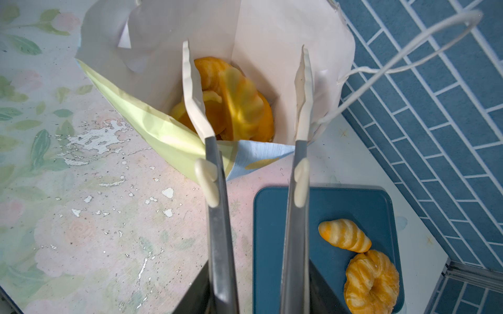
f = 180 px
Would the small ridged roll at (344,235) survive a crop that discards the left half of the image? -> yes
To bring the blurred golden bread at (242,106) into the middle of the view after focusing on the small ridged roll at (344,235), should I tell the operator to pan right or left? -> left
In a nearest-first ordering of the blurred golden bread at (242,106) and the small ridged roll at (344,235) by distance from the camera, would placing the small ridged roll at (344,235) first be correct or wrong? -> wrong
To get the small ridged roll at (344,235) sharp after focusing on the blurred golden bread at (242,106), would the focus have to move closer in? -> no
